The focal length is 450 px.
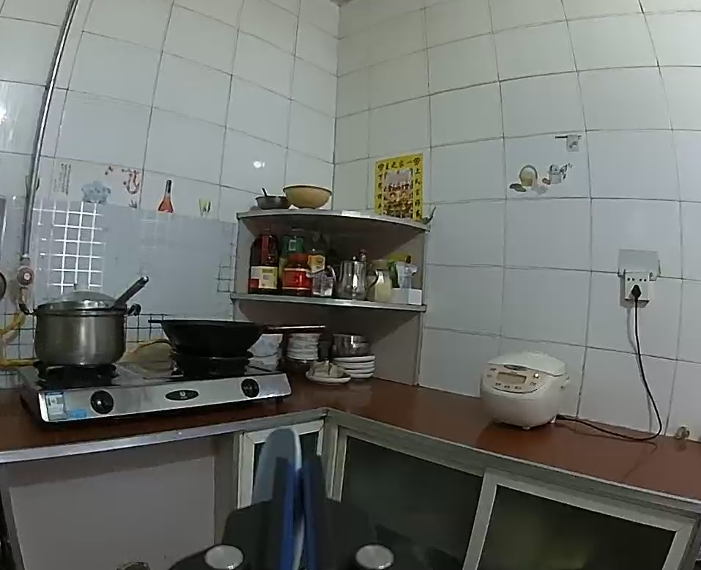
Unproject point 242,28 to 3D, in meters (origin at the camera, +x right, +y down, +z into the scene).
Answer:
(-0.435, -1.172, 1.752)

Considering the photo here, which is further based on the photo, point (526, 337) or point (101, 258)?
point (526, 337)

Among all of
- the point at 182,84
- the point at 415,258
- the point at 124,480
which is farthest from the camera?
the point at 415,258

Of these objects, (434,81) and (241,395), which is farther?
(434,81)

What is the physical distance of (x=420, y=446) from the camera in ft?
3.57

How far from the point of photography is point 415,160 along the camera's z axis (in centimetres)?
188.2

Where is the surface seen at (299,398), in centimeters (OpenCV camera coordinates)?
(-15.7, 35.8, 138.6)

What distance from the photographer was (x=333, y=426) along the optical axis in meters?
1.28

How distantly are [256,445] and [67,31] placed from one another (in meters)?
1.50

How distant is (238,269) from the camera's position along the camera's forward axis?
5.805 feet

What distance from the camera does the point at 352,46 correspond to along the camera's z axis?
2.16 meters

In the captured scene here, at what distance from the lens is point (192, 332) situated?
47.83 inches

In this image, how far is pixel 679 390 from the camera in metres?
1.13

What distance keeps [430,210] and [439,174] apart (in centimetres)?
15.6

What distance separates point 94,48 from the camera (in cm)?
126.1

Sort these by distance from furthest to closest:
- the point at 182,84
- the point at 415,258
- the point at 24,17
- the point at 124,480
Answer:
1. the point at 415,258
2. the point at 182,84
3. the point at 24,17
4. the point at 124,480

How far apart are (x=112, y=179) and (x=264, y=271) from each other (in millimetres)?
680

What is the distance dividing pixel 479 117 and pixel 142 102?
1282 mm

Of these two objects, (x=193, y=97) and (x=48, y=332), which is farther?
(x=193, y=97)

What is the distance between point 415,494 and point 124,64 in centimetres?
172.0

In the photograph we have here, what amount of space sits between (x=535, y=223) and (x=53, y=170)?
1.64m

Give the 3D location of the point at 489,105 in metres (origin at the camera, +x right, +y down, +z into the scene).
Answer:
(0.570, -0.734, 1.666)

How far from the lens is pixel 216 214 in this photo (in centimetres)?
169.0
